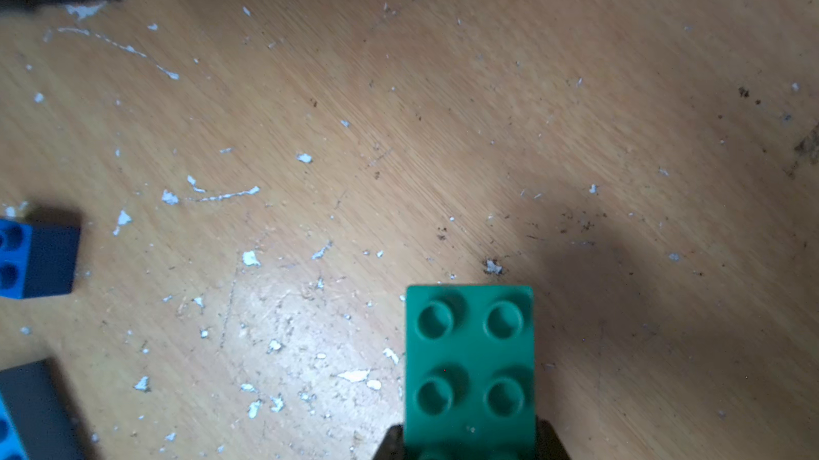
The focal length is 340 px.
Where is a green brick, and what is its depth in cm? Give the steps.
Position in the image: (470, 363)
Opposite edges: (405, 421), (536, 421)
Span in pixels = 536 - 405 = 131 px
Real span ~ 3.1 cm
Distance = focal length * real span / span in pixels = 340 * 3.1 / 131 = 8.0 cm
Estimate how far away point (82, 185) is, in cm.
17.1
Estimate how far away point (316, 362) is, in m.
0.164
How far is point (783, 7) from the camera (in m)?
0.154
